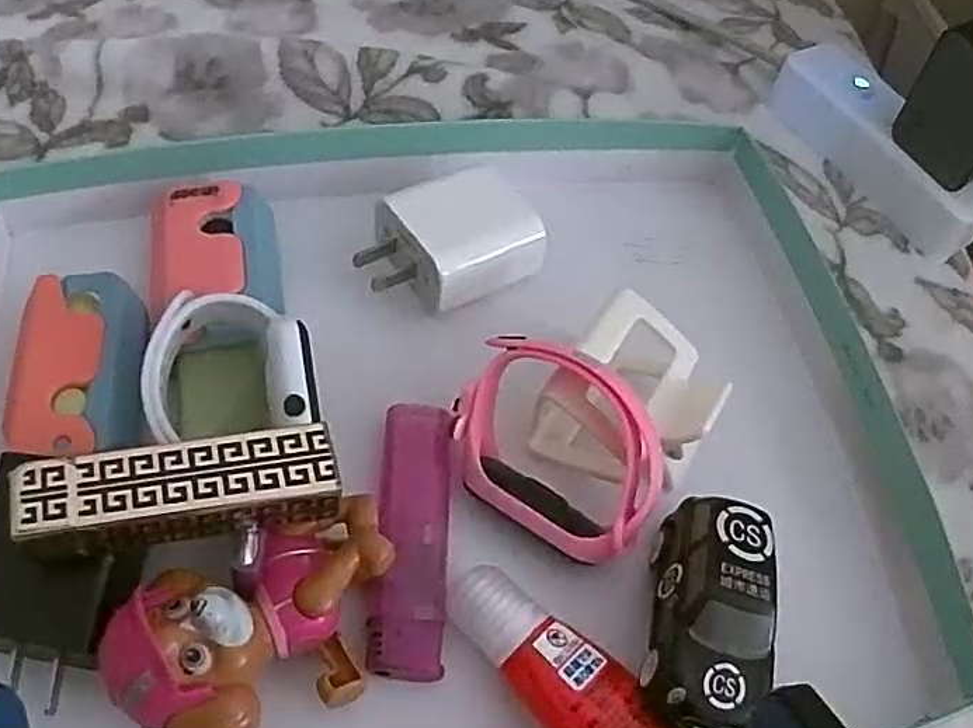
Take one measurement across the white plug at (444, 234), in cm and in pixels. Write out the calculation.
Physical span ~ 4.3 cm
Edge pixels: (423, 182), (471, 301)
Span in pixels = sqrt((471 - 423)**2 + (301 - 182)**2) = 128 px
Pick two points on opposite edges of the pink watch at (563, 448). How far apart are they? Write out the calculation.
Physical span ~ 6.1 cm
Edge pixels: (462, 396), (657, 498)
Span in pixels = sqrt((657 - 462)**2 + (498 - 396)**2) = 220 px
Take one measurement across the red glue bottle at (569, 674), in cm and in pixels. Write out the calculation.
Physical span ~ 2.4 cm
Edge pixels: (532, 714), (597, 646)
Span in pixels = sqrt((597 - 532)**2 + (714 - 646)**2) = 94 px
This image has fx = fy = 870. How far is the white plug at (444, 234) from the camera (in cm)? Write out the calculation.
Distance = focal length * physical span / span in pixels = 870 * 4.3 / 128 = 29.2 cm
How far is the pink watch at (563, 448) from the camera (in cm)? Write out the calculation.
Distance = focal length * physical span / span in pixels = 870 * 6.1 / 220 = 24.1 cm
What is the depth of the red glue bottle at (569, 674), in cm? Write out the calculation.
Distance = focal length * physical span / span in pixels = 870 * 2.4 / 94 = 22.2 cm
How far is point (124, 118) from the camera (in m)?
0.337
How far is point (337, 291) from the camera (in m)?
0.286
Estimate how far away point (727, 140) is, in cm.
30.7
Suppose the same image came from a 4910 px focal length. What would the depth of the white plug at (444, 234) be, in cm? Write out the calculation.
Distance = focal length * physical span / span in pixels = 4910 * 4.3 / 128 = 164.9 cm
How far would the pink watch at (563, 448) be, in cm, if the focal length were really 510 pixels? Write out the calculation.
Distance = focal length * physical span / span in pixels = 510 * 6.1 / 220 = 14.1 cm
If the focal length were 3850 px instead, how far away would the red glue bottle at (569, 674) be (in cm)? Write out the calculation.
Distance = focal length * physical span / span in pixels = 3850 * 2.4 / 94 = 98.3 cm
